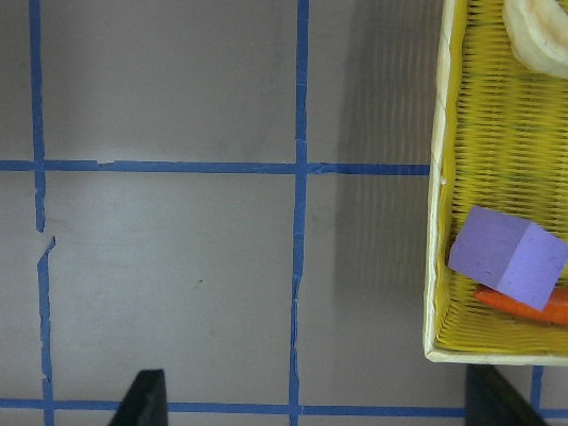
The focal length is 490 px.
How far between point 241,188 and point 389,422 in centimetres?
27.3

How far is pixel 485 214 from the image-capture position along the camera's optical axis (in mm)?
414

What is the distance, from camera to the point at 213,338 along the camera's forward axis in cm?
48.1

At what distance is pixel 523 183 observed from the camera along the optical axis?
1.482 ft

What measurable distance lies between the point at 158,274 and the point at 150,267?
0.035 feet

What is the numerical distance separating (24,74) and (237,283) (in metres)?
0.275

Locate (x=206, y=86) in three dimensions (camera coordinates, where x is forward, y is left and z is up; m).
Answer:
(0.445, 0.071, 0.115)

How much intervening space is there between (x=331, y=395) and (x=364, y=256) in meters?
0.143

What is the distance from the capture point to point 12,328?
0.480 metres

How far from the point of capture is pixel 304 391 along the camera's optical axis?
489 mm

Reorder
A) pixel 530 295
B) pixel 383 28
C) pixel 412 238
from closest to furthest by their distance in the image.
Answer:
pixel 530 295, pixel 383 28, pixel 412 238

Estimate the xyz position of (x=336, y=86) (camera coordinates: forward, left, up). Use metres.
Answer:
(0.446, -0.047, 0.115)

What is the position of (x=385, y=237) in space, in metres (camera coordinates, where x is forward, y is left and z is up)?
(0.467, -0.096, -0.023)

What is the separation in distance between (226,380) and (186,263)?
0.123 meters

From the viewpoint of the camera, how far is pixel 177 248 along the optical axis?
46.8 centimetres

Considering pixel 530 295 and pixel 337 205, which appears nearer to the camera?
pixel 530 295

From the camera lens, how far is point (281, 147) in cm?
45.4

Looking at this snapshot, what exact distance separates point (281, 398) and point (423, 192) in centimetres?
24.3

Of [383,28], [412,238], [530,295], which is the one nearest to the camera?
[530,295]

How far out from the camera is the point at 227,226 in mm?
465

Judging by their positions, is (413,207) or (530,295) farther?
(413,207)

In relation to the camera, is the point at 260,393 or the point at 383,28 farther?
the point at 260,393

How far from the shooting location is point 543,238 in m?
0.387
